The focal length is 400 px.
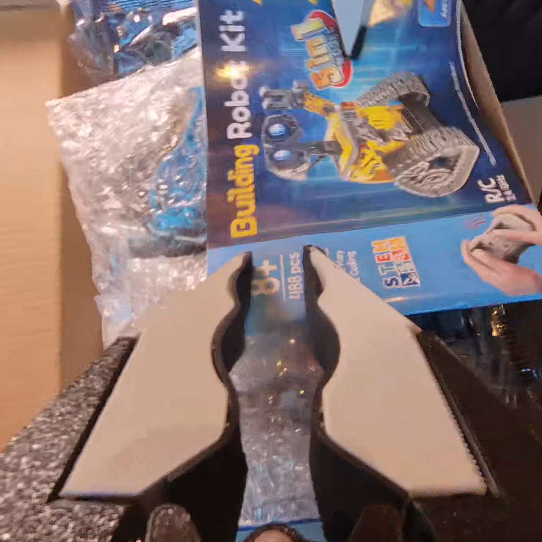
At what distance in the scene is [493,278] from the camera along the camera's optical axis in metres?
0.137

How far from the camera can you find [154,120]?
0.679 ft

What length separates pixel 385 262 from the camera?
145mm

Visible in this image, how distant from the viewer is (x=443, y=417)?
2.87 inches

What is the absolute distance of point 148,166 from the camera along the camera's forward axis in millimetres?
197

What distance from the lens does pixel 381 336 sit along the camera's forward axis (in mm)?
94

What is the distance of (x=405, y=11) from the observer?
199 mm

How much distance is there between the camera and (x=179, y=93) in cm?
21.0

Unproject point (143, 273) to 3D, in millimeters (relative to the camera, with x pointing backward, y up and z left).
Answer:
(-180, -2, 55)

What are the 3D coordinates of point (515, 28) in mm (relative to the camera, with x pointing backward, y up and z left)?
(-260, 150, -154)

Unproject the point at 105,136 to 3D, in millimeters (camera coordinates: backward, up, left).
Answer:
(-216, 67, 84)

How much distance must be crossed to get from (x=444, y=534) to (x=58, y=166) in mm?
252

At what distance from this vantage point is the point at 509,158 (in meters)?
0.181
